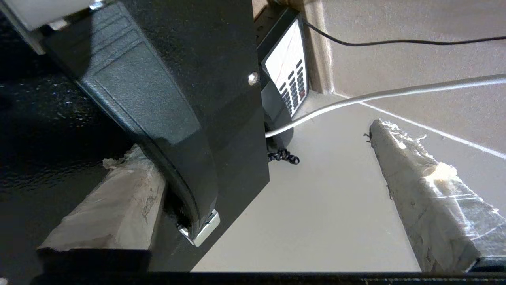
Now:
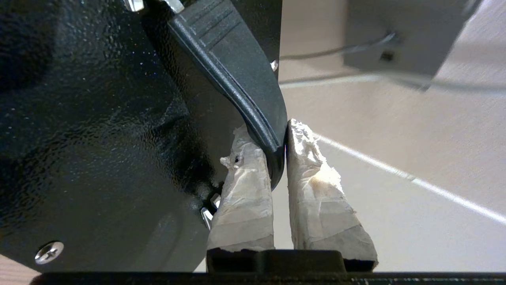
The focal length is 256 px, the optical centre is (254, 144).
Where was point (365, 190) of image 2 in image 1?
out of view
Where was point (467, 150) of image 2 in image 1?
out of view
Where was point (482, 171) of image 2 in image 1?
out of view
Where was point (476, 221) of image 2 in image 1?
out of view
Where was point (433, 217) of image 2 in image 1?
out of view
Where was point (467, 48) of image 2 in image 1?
out of view
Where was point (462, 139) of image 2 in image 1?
out of view
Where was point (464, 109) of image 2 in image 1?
out of view
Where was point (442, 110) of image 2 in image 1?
out of view
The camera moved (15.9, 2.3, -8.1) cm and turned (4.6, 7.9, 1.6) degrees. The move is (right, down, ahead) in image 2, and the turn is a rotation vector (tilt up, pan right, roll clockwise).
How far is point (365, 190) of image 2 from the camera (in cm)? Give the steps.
In image 1: out of view, so can't triangulate
Depth by eye ≈ 46.3 cm
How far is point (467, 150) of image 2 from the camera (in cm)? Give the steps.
In image 1: out of view, so can't triangulate
Depth by eye ≈ 32.3 cm
